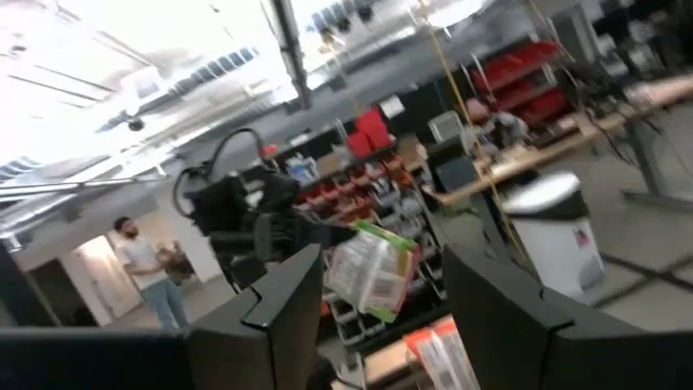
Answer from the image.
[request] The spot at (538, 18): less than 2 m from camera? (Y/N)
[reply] N.
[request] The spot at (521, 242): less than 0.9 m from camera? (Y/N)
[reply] N.
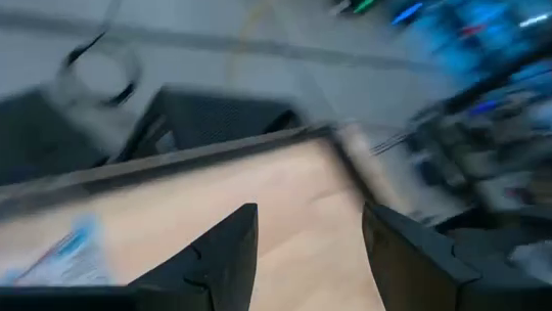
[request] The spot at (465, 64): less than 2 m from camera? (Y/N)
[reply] N.
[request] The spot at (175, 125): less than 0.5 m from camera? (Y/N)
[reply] N.
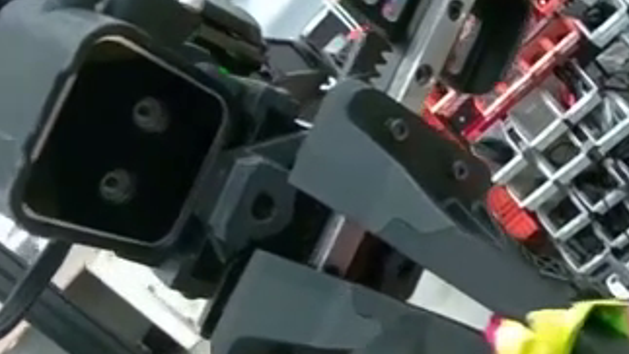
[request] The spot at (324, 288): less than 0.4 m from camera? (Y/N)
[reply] Y.
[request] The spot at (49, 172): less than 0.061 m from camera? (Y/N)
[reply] N.
